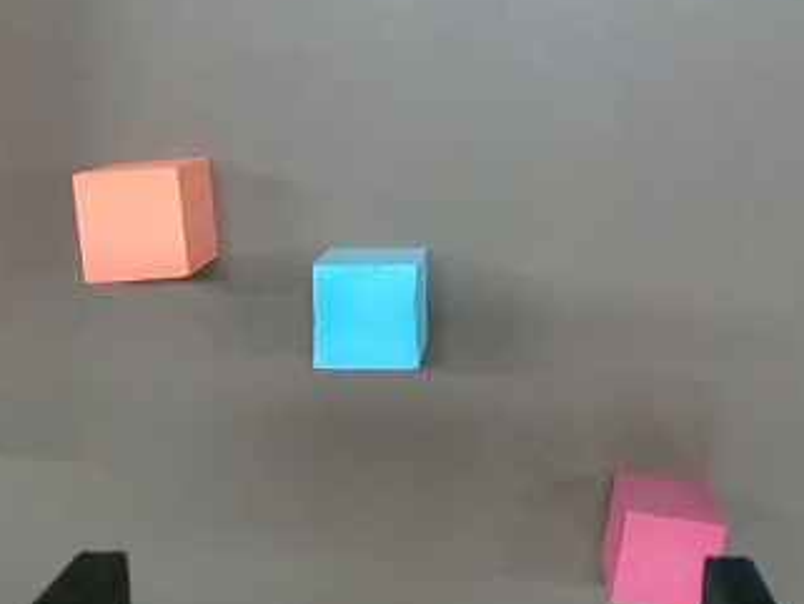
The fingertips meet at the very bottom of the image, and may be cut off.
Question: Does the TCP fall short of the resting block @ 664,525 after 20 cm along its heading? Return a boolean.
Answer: True

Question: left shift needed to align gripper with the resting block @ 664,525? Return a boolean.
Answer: False

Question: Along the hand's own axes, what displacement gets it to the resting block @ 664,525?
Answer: Right 11.4 cm; down 15.0 cm; forward 37.7 cm

